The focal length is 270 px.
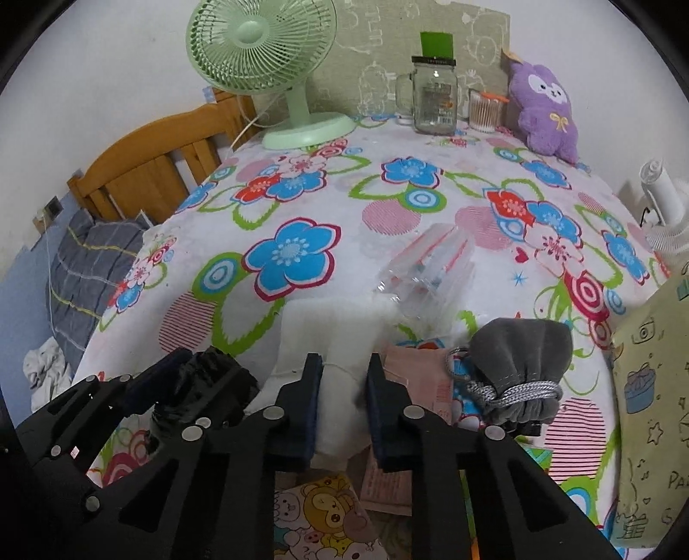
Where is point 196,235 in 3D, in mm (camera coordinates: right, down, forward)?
(-162, -66, 257)

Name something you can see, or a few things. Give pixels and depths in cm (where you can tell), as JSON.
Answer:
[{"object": "purple plush toy", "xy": [544, 112]}, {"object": "green fan", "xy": [263, 47]}, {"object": "white folded cloth", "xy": [332, 332], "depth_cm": 12.9}, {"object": "table", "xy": [301, 203], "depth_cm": 26.2}, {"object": "patterned gift bag", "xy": [650, 388]}, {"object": "clear plastic packet", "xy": [430, 272]}]

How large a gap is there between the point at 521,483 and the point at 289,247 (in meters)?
0.22

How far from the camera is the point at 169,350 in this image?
0.17 metres

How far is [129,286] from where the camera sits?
0.739 ft

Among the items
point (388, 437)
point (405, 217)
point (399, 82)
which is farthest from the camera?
point (399, 82)

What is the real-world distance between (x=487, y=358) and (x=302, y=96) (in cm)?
46.6

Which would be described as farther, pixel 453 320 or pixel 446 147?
pixel 446 147

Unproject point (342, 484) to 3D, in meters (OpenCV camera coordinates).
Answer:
(0.000, 0.081, 0.093)

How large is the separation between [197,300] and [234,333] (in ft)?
0.18

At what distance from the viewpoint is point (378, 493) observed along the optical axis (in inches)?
3.82

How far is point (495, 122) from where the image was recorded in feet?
1.20

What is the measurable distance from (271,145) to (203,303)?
1.066 ft

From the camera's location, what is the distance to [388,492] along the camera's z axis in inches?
3.81

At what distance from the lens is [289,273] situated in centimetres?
20.1

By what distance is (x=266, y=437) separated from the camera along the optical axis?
0.06 metres

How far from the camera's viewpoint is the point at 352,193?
0.26m

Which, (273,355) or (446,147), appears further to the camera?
(446,147)
